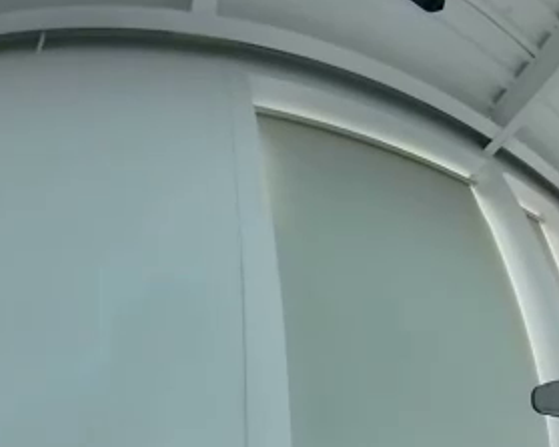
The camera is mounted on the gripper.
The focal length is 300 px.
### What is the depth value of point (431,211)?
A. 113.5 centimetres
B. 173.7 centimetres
B.

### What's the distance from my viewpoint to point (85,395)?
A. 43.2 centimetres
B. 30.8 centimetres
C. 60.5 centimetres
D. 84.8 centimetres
A.

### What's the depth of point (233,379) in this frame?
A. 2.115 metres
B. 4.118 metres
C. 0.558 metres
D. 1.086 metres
C.

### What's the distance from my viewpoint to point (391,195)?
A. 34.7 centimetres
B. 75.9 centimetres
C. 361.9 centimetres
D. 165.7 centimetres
D.

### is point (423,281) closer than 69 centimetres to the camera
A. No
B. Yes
A.

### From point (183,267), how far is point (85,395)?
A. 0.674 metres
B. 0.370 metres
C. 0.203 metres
B.

